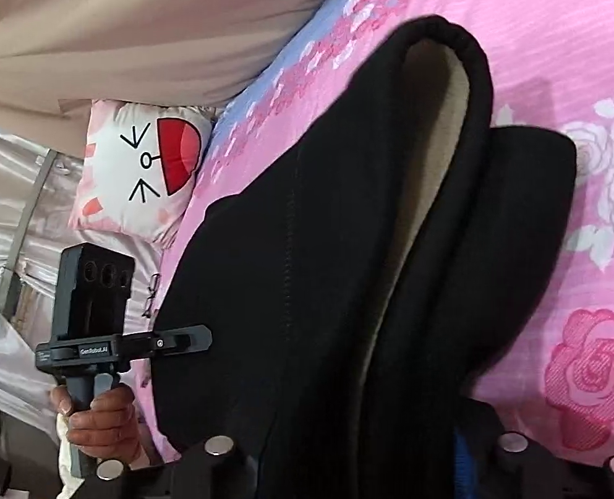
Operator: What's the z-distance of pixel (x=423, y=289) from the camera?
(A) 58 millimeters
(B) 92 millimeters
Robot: (B) 92 millimeters
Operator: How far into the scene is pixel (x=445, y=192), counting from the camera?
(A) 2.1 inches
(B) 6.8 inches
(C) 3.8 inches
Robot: (C) 3.8 inches
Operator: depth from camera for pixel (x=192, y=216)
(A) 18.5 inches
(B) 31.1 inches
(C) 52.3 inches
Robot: (B) 31.1 inches
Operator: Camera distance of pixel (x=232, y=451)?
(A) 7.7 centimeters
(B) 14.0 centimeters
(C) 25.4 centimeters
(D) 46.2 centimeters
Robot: (A) 7.7 centimeters
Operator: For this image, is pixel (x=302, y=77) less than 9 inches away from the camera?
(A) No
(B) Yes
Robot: (A) No
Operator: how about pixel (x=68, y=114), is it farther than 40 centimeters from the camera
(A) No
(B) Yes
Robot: (B) Yes
